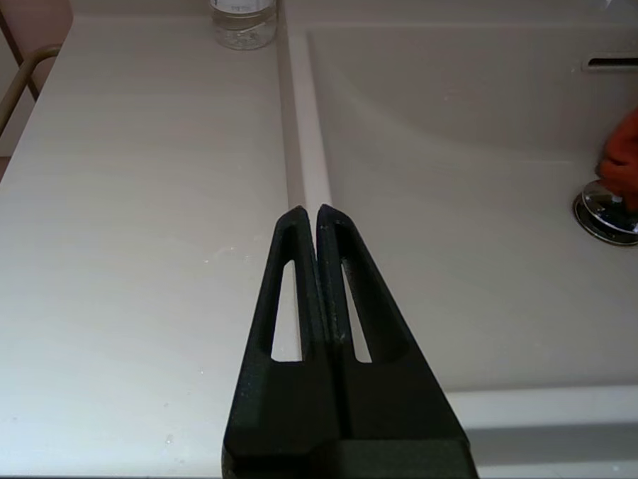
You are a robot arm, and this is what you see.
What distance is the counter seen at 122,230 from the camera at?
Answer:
306 mm.
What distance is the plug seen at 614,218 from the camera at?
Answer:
416 mm.
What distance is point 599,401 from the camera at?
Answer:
206 mm.
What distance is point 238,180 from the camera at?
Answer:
346 mm.
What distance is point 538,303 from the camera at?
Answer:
363 mm.
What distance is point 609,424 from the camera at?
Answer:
203 mm.
